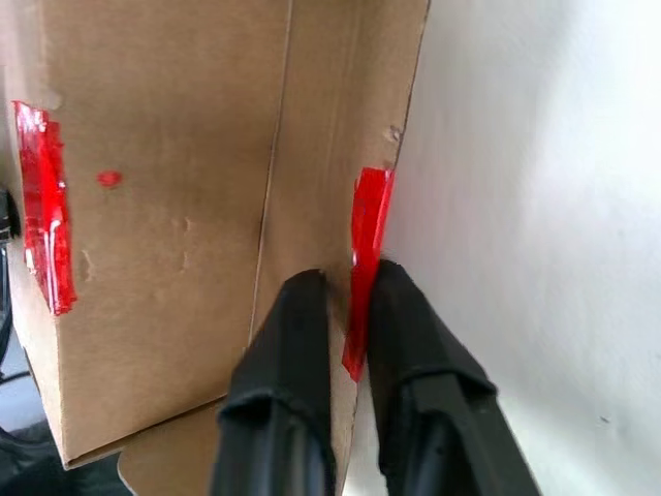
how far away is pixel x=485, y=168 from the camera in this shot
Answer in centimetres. around 8.8 centimetres
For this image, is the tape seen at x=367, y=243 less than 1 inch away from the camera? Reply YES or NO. NO
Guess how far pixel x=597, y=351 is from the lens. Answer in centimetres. around 7.9 centimetres
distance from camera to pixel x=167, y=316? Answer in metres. around 0.117 metres
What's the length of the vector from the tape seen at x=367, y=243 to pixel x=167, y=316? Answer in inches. around 2.6 inches
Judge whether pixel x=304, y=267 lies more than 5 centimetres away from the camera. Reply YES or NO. YES
